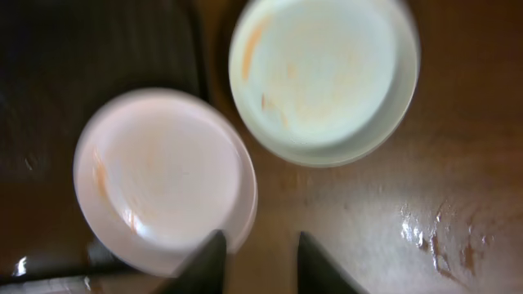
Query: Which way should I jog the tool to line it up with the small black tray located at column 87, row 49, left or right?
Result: It's left for the small black tray located at column 87, row 49.
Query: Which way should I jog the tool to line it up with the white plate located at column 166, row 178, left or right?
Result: It's left for the white plate located at column 166, row 178.
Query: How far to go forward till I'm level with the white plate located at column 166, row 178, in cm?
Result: About 17.9 centimetres along the axis.
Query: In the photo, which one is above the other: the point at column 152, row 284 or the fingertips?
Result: The fingertips appear above the point at column 152, row 284 in the photo.
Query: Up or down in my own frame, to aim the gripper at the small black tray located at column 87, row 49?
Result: For pointing at the small black tray located at column 87, row 49, the required vertical shift in the gripper's own frame is up.
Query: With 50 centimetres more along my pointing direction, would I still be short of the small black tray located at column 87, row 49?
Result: No
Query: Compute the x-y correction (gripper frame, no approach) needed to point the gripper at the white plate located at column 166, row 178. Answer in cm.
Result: To center the white plate located at column 166, row 178 on the tool axis, the gripper moves 10.4 centimetres to the left and 8.3 centimetres down.
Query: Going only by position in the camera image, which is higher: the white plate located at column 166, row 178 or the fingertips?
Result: In the camera image, the white plate located at column 166, row 178 appears higher than the fingertips.
